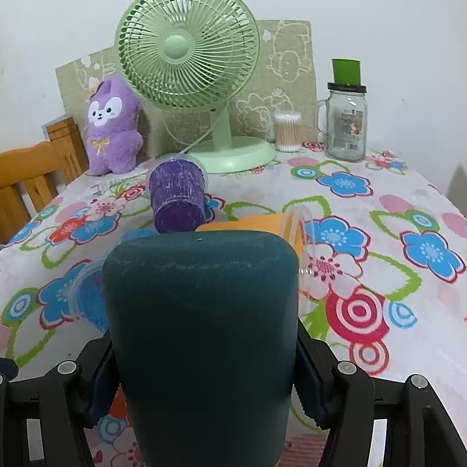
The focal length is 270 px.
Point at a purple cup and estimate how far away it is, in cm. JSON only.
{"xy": [176, 181], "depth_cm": 27.5}
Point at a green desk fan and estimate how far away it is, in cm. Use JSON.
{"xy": [188, 37], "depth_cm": 27.1}
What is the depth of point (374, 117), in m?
0.479
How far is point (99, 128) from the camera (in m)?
0.483
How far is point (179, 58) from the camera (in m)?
0.294
